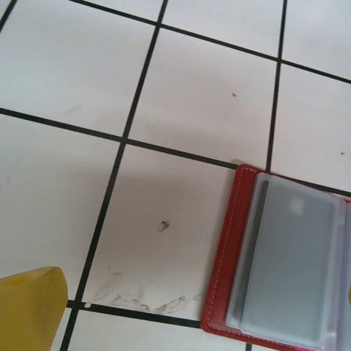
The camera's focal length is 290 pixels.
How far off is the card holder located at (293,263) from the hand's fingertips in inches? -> About 3.9 in
